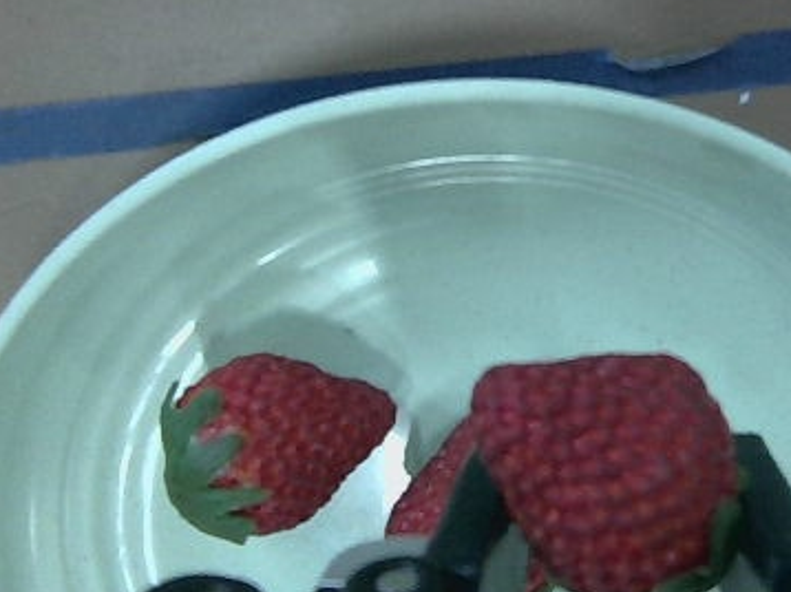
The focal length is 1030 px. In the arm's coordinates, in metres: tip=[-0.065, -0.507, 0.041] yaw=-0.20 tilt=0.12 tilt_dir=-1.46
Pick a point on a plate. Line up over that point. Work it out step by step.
Plate: pixel (409, 237)
Spot straight below the gripper: (617, 494)
Error right in the picture ≈ -0.033 m
Error up in the picture ≈ 0.032 m
Picture right, in the arm's axes = (cos(yaw), sin(yaw)) = (cos(-0.20), sin(-0.20)) = (0.980, -0.199)
Picture up, in the arm's axes = (-sin(yaw), cos(yaw)) = (0.199, 0.980)
Move = error right · picture right + error up · picture up = -0.033 · (0.980, -0.199) + 0.032 · (0.199, 0.980) = (-0.026, 0.038) m
Target = tip + move = (-0.065, -0.507) + (-0.026, 0.038) = (-0.091, -0.469) m
Distance to move = √((-0.026)² + 0.038²) = 0.046 m
Already lined up (within 0.02 m)? 0.046 ≥ 0.02, so no
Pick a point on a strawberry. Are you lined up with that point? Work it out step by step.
Strawberry: pixel (268, 434)
Spot straight below the gripper: (617, 494)
Error right in the picture ≈ -0.055 m
Error up in the picture ≈ 0.006 m
Picture right, in the arm's axes = (cos(yaw), sin(yaw)) = (cos(-0.20), sin(-0.20)) = (0.980, -0.199)
Picture up, in the arm's axes = (-sin(yaw), cos(yaw)) = (0.199, 0.980)
Move = error right · picture right + error up · picture up = -0.055 · (0.980, -0.199) + 0.006 · (0.199, 0.980) = (-0.053, 0.017) m
Target = tip + move = (-0.065, -0.507) + (-0.053, 0.017) = (-0.118, -0.490) m
Distance to move = √((-0.053)² + 0.017²) = 0.056 m
Lined up (within 0.02 m)? 0.056 ≥ 0.02, so no
